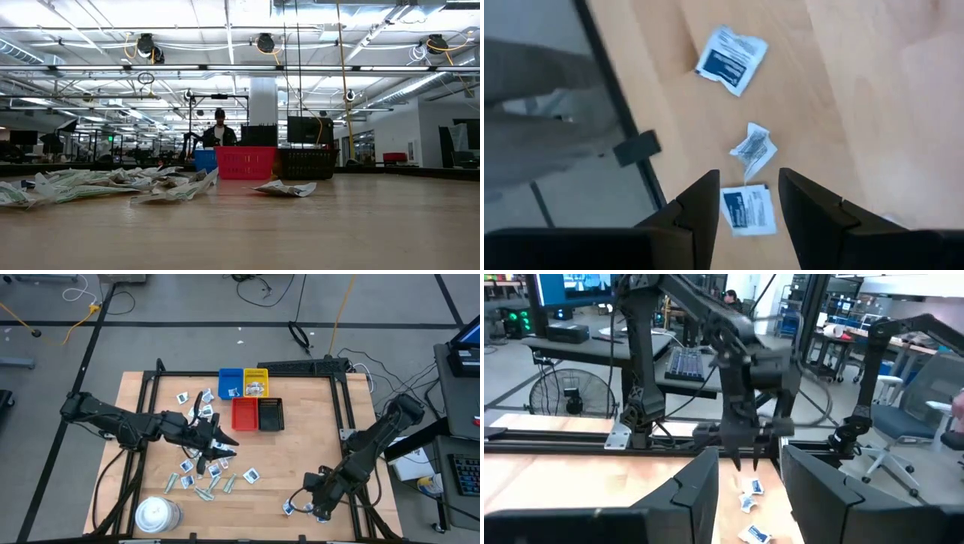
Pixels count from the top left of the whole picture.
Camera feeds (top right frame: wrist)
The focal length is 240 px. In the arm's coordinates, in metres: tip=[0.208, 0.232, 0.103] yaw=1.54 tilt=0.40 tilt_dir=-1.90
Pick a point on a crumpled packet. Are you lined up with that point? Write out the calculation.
Crumpled packet: pixel (753, 147)
Where the gripper would land: (784, 131)
Gap right in the picture ≈ -0.025 m
Gap up in the picture ≈ -0.016 m
Picture right, in the arm's axes = (cos(yaw), sin(yaw)) = (cos(1.54), sin(1.54)) = (0.031, 1.000)
Picture up, in the arm's axes = (-sin(yaw), cos(yaw)) = (-1.000, 0.031)
Move = gap right × picture right + gap up × picture up = -0.025 × (0.031, 1.000) + (-0.016) × (-1.000, 0.031) = (0.015, -0.025) m
Target = tip + move = (0.208, 0.232) + (0.015, -0.025) = (0.223, 0.207) m
Length of the move = √(0.015² + (-0.025)²) = 0.029 m
Lined up (within 0.02 m)? 0.029 ≥ 0.02, so no
